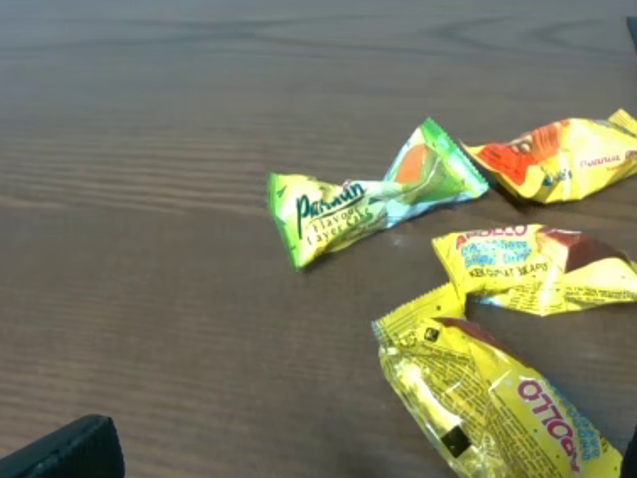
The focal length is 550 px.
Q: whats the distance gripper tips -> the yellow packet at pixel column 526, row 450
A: ~126mm
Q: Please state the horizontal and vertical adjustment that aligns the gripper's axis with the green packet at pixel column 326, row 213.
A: left by 21mm and down by 37mm
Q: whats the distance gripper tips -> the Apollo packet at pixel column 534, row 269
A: ~191mm
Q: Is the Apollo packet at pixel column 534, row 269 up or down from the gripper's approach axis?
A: down
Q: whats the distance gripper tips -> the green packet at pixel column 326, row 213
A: ~207mm
